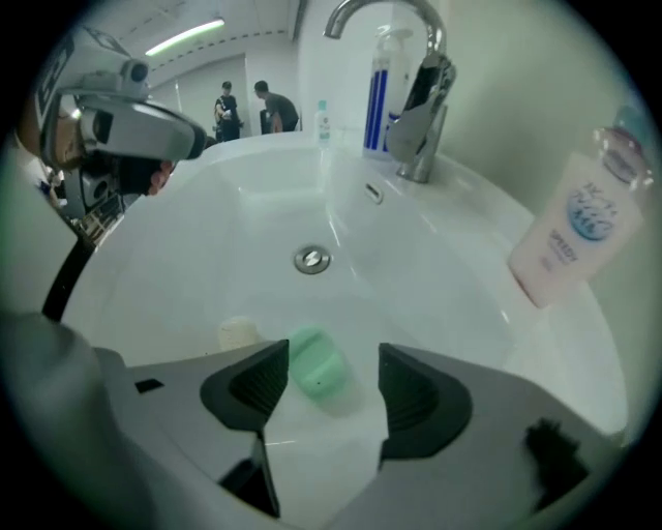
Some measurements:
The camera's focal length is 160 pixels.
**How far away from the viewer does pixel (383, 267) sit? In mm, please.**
196mm.

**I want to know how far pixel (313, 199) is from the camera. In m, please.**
0.393m.

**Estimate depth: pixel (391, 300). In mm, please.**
183mm.

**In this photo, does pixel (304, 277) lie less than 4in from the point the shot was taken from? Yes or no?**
No.

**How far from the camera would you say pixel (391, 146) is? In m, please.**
0.131m.

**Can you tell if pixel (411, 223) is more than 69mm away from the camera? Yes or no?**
Yes.

